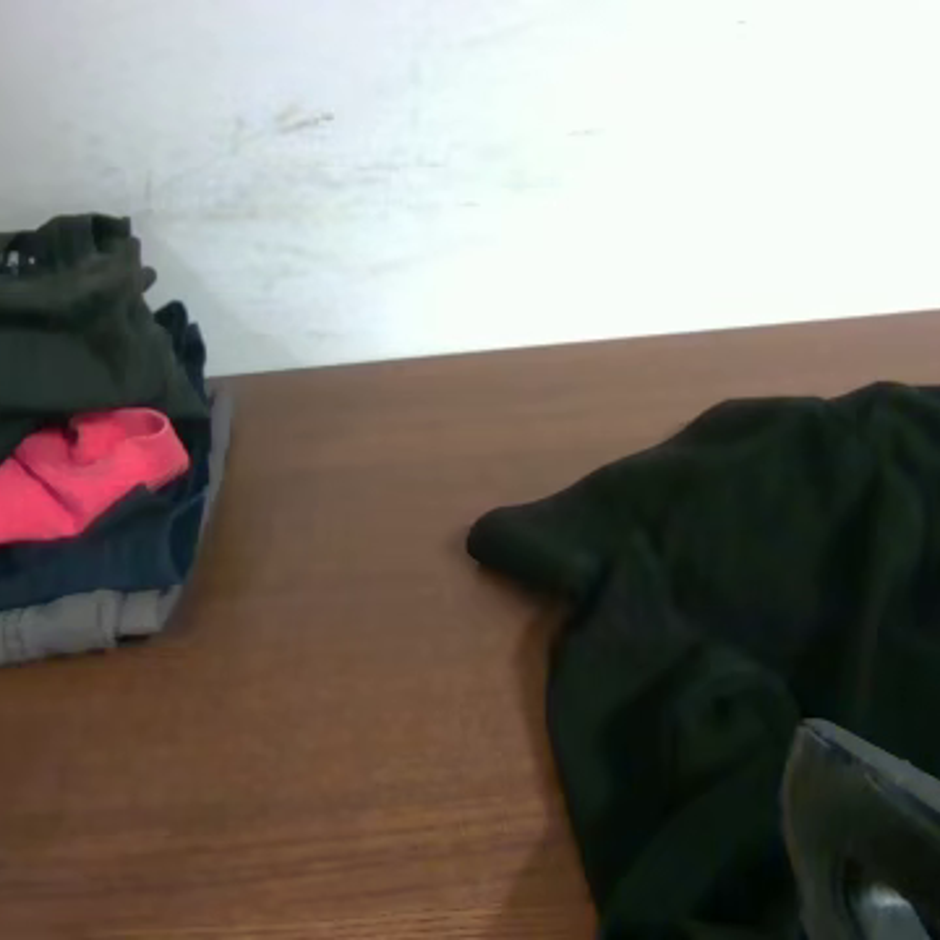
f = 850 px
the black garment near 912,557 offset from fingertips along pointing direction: 23.2cm
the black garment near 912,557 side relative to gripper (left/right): Right
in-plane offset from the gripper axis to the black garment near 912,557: 22.5cm right / 11.6cm down
